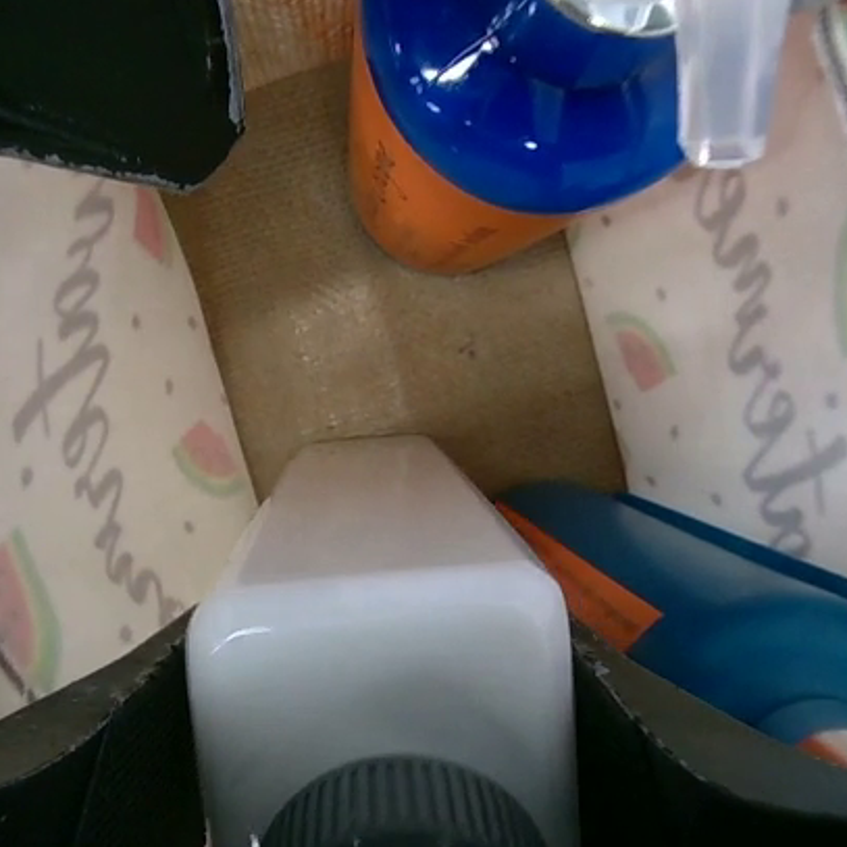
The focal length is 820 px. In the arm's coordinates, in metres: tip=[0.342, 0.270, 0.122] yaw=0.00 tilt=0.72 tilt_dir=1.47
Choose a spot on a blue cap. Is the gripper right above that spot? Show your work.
Blue cap: at (508, 109)
Spot straight below the gripper: (374, 610)
Gap right in the image ≈ 0.013 m
Gap up in the image ≈ 0.076 m
Image right, in the arm's axes = (cos(yaw), sin(yaw)) = (cos(0.00), sin(0.00)) = (1.000, 0.000)
Image up, in the arm's axes = (-sin(yaw), cos(yaw)) = (0.000, 1.000)
Move = gap right × image right + gap up × image up = 0.013 × (1.000, 0.000) + 0.076 × (0.000, 1.000) = (0.013, 0.076) m
New position = tip + move = (0.342, 0.270) + (0.013, 0.076) = (0.355, 0.346) m
Length of the move = √(0.013² + 0.076²) = 0.077 m
Lined up (within 0.02 m)? 0.077 ≥ 0.02, so no
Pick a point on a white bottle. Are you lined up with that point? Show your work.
White bottle: at (375, 600)
Spot straight below the gripper: (374, 610)
Gap right in the image ≈ -0.004 m
Gap up in the image ≈ 0.016 m
Image right, in the arm's axes = (cos(yaw), sin(yaw)) = (cos(0.00), sin(0.00)) = (1.000, 0.000)
Image up, in the arm's axes = (-sin(yaw), cos(yaw)) = (0.000, 1.000)
Move = gap right × image right + gap up × image up = -0.004 × (1.000, 0.000) + 0.016 × (0.000, 1.000) = (-0.004, 0.016) m
New position = tip + move = (0.342, 0.270) + (-0.004, 0.016) = (0.338, 0.286) m
Length of the move = √((-0.004)² + 0.016²) = 0.016 m
Lined up (within 0.02 m)? 0.016 < 0.02, so yes
